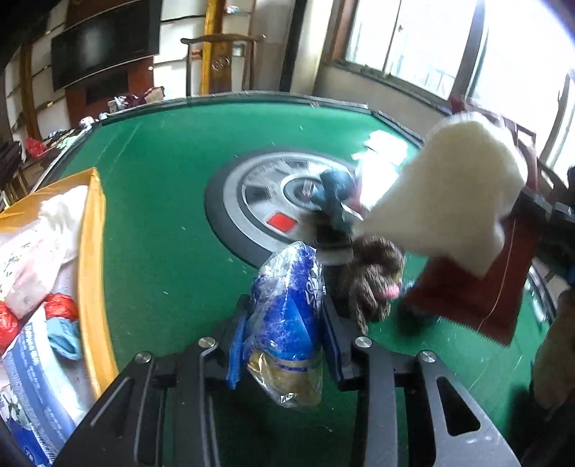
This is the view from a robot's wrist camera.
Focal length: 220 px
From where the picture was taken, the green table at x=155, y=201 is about 0.21 m away.
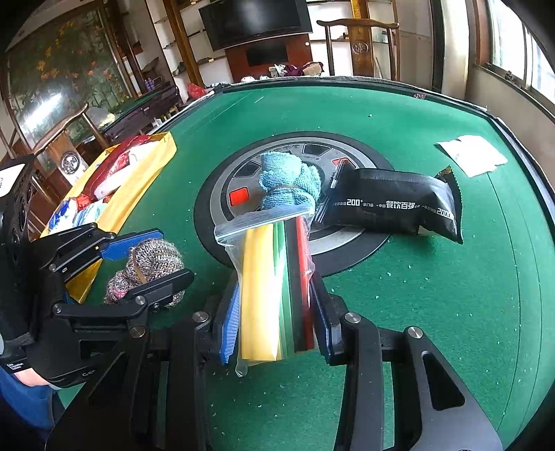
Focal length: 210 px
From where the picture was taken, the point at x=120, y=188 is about 0.24 m away.
